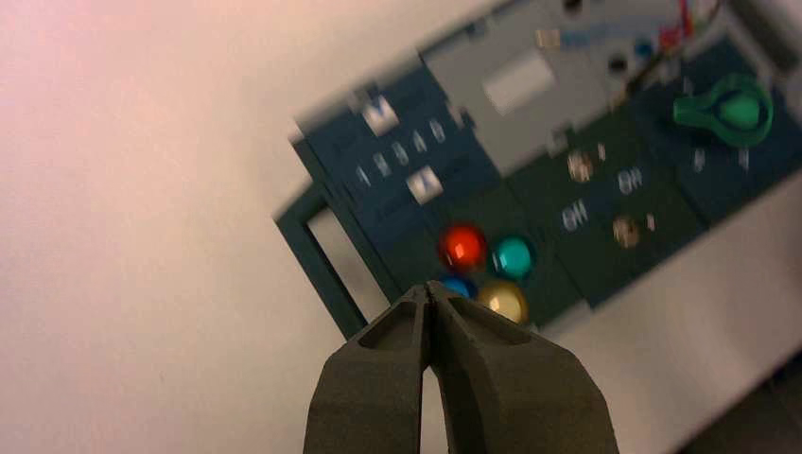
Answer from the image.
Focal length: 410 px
I'm wondering whether the red domed button is less wide than 7 cm. Write 1 for yes and 0 for no.
1

What's the distance to the red domed button from the camera position?
Around 26.1 cm.

